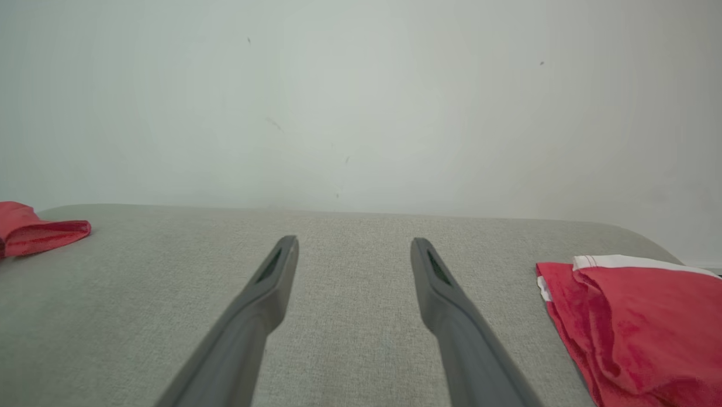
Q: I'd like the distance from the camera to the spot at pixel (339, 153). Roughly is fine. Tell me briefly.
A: The distance between the lens and the spot at pixel (339, 153) is 0.65 m.
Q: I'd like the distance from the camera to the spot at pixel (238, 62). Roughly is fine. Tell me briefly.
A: The distance between the lens and the spot at pixel (238, 62) is 0.59 m.
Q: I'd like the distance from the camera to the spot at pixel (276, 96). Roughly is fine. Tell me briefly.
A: The distance between the lens and the spot at pixel (276, 96) is 0.61 m.
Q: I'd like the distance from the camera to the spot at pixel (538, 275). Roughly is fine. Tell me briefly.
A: The distance between the lens and the spot at pixel (538, 275) is 0.29 m.
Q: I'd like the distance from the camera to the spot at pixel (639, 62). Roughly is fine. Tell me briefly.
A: The distance between the lens and the spot at pixel (639, 62) is 0.52 m.
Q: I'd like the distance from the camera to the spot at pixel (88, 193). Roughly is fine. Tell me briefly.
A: The distance between the lens and the spot at pixel (88, 193) is 0.78 m.
